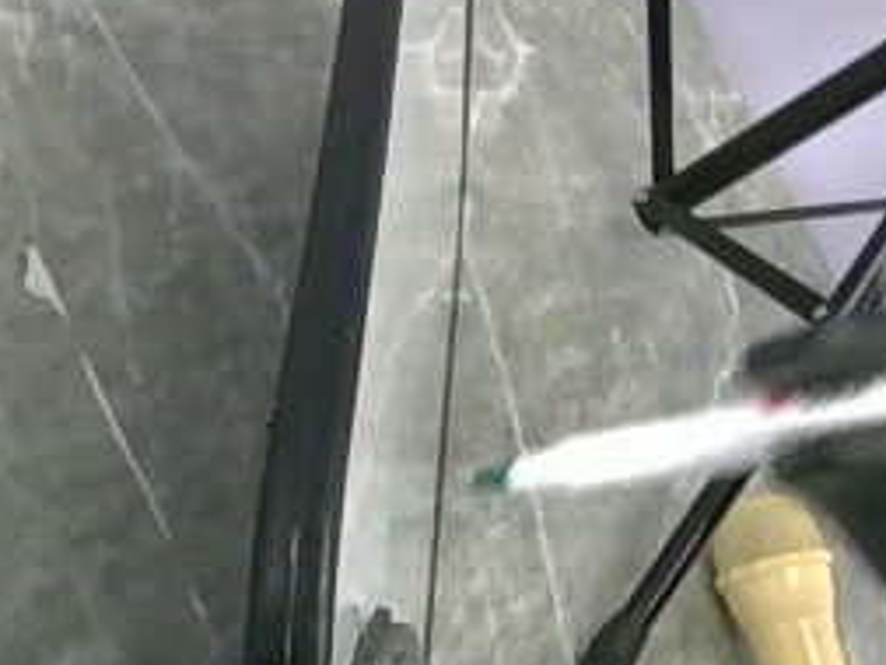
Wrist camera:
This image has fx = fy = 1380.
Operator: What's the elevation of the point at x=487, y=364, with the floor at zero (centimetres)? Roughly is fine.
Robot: roughly 0cm
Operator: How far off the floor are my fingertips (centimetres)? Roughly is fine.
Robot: roughly 19cm
